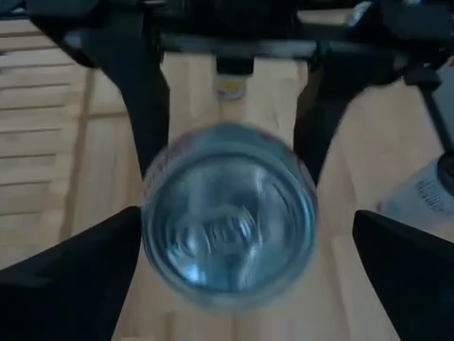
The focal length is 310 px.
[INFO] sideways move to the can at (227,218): left: 11 millimetres
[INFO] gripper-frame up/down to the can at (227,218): up: 9 millimetres
